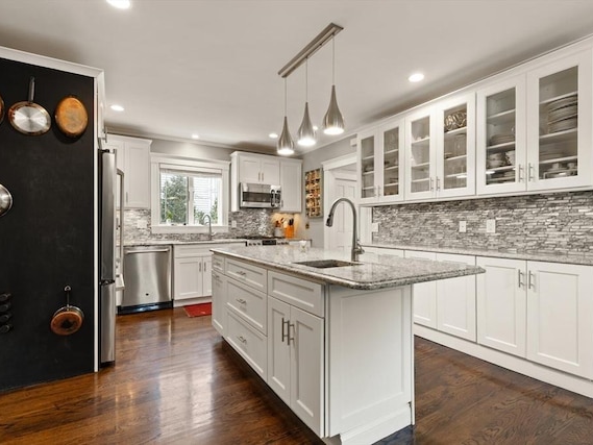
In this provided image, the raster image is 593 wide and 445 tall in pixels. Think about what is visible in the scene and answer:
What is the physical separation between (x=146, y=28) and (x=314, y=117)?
2.21 m

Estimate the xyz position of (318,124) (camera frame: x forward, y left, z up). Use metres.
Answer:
(4.38, -0.30, 1.35)

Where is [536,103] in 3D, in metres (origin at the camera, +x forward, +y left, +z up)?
(2.44, -1.85, 0.91)

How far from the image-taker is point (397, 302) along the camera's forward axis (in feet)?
5.83

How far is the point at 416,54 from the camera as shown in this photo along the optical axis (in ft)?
8.42

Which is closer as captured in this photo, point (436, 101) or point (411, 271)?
point (411, 271)

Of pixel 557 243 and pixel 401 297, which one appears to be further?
pixel 557 243

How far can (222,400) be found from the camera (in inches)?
81.3

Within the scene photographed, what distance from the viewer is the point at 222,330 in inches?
115

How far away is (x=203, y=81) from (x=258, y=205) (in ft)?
8.41

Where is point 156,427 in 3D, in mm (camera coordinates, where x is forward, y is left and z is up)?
(1800, 790, -1162)

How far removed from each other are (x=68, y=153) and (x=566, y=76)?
3736 mm

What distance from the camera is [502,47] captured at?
8.07 ft

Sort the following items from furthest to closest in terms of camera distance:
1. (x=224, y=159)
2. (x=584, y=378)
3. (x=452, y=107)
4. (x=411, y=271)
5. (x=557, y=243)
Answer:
(x=224, y=159), (x=452, y=107), (x=557, y=243), (x=584, y=378), (x=411, y=271)

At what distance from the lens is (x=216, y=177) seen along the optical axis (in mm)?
5448

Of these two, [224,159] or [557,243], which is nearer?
[557,243]

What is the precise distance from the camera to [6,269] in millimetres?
2231

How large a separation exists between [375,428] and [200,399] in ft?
3.68

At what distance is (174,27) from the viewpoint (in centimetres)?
224

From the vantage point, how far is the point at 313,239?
18.6 ft

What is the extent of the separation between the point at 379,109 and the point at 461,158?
1.21m

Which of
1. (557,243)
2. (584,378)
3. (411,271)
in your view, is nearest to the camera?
(411,271)

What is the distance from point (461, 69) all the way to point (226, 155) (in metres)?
3.80
